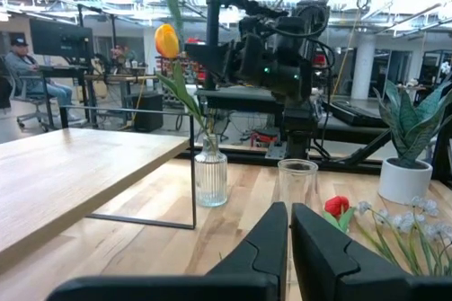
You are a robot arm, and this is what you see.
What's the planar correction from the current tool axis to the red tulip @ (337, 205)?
12.0 centimeters right, 18.9 centimeters down

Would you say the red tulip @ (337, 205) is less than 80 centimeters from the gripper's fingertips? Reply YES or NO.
YES

